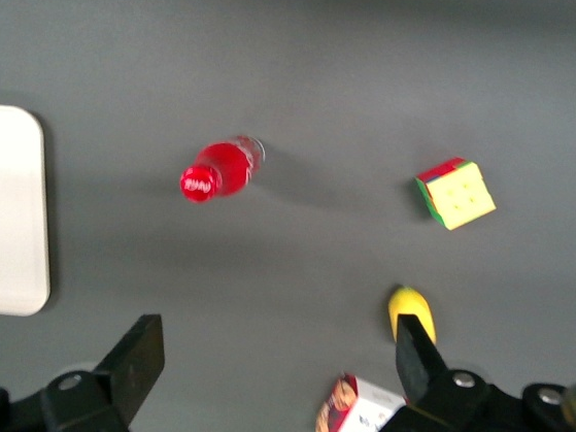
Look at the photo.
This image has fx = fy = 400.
Should the hand be moved left or right to match up with the cube toy at (452, 187)?
right

Should the hand be moved left or right to match up with the coke bottle?
left

Given the gripper's current pointing direction, how far ahead of the fingertips is the coke bottle? Answer in inches.
6.9

find the forward offset of the cube toy at (452, 187) from the fingertips along the gripper's axis
Answer in inches.
11.0

